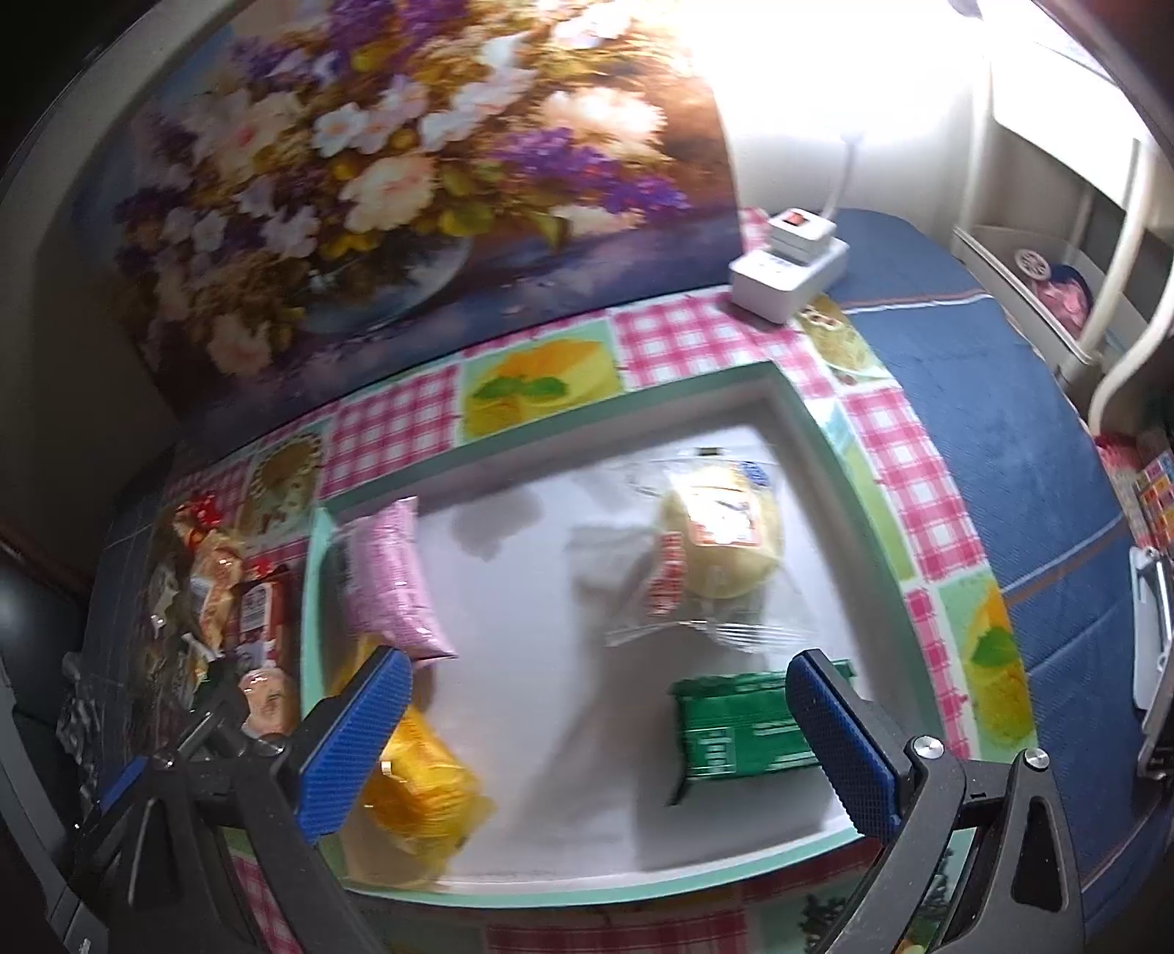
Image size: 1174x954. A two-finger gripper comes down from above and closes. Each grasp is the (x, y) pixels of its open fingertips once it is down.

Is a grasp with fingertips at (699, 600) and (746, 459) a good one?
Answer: No

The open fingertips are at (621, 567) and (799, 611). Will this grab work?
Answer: Yes

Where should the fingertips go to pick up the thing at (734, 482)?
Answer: [[638, 542], [801, 554]]

